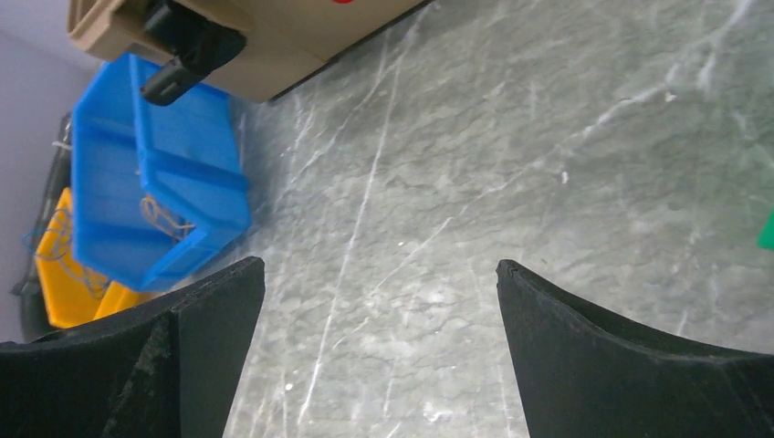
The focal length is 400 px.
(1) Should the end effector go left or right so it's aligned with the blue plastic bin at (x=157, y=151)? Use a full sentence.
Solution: Relative to the gripper, the blue plastic bin is on the left.
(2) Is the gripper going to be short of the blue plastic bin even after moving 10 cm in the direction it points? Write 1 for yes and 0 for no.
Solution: 1
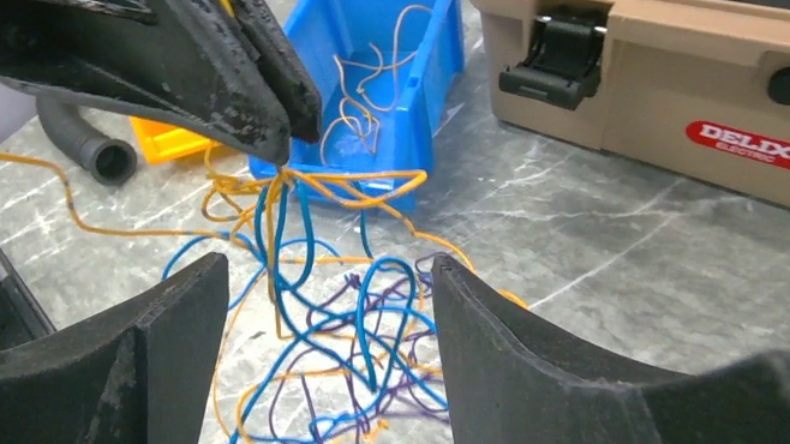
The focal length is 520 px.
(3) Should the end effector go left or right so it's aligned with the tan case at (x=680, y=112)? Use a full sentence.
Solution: Relative to the gripper, the tan case is on the right.
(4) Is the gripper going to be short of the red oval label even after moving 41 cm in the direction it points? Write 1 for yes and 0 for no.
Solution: 0
